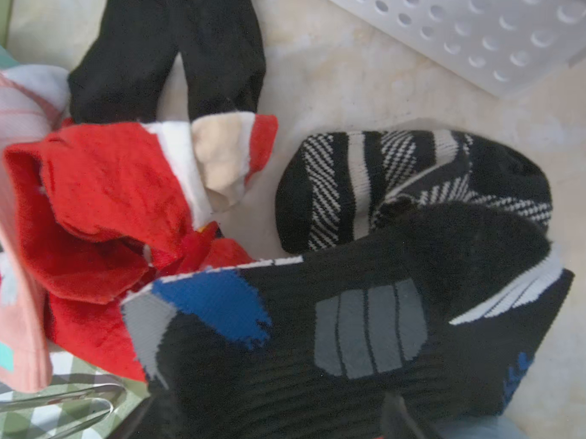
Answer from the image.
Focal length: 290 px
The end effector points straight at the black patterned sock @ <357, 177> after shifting 1.9 inches to the right and 1.6 inches up.
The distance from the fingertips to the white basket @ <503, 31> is 6.8 inches.
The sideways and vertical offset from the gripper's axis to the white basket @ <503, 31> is 3.9 inches to the right and 4.2 inches up.
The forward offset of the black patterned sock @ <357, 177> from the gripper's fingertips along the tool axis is 4.2 inches.
